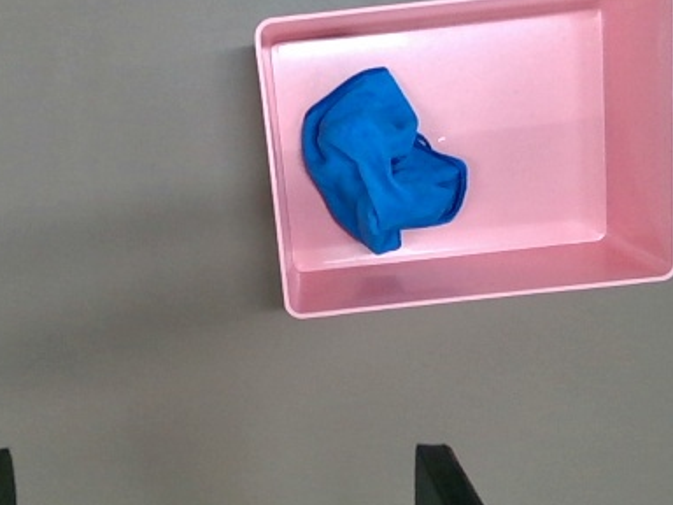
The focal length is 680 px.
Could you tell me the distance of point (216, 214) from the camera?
0.63 metres

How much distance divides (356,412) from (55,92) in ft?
1.40

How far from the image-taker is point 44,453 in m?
0.68

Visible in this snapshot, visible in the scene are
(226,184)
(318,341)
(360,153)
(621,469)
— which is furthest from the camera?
(621,469)

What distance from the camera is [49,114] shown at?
59.7 cm

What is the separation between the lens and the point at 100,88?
0.60m

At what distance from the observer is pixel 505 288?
1.929ft

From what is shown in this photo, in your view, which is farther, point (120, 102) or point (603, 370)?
point (603, 370)

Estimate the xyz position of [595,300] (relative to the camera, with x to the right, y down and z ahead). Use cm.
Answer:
(24.7, 4.5, 68.8)

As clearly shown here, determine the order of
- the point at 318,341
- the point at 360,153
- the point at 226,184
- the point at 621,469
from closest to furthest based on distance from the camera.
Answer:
the point at 360,153 → the point at 226,184 → the point at 318,341 → the point at 621,469

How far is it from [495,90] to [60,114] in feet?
1.31

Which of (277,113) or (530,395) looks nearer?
(277,113)

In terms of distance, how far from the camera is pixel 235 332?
664 millimetres

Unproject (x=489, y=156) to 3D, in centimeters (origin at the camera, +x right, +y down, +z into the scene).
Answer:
(14.1, -9.0, 64.6)

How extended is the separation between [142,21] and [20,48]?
0.12m

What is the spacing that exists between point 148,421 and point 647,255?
490 millimetres

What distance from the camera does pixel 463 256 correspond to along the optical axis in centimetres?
66.2

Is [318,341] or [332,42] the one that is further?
[318,341]

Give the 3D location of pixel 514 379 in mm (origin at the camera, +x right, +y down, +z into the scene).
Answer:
(173, 124, 701)

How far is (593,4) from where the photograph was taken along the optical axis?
601 mm

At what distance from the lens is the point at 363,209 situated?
0.60 meters

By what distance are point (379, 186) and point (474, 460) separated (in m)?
0.32

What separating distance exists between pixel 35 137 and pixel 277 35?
0.25 meters
